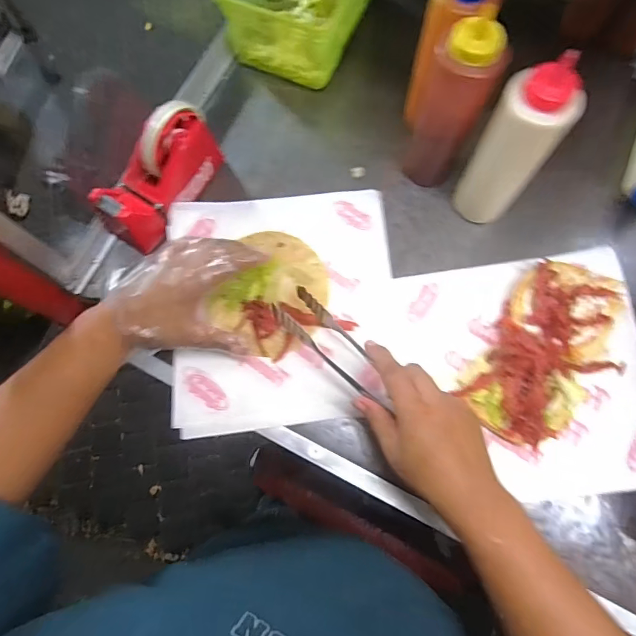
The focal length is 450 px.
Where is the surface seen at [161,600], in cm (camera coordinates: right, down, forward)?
(-9.2, 16.5, 25.7)

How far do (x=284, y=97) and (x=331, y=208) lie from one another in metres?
0.17

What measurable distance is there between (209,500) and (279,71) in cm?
131.0

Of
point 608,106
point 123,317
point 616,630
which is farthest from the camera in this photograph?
point 608,106

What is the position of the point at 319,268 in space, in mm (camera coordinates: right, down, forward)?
(-1, -58, 520)

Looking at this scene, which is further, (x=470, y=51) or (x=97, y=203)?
(x=97, y=203)

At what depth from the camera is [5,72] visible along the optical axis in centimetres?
163.2

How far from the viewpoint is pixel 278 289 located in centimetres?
51.0

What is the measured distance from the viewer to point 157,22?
1992mm

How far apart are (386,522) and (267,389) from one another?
55.4 centimetres

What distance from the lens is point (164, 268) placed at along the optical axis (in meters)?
0.44

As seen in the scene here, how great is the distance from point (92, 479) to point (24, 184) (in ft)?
3.83

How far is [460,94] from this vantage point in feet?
1.39

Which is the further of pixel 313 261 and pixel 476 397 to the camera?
pixel 313 261

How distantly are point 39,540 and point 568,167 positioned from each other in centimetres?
68.8

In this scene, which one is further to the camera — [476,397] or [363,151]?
[363,151]

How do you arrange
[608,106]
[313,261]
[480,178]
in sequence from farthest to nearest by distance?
[608,106], [313,261], [480,178]

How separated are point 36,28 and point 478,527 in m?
2.23

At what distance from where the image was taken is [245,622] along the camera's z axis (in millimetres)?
246

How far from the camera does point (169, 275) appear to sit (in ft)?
1.43

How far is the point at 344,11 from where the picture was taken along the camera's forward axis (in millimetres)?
550

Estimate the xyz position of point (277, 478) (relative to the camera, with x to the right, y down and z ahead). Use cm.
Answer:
(-9.3, 35.2, 97.9)

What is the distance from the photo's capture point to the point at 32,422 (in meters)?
0.41
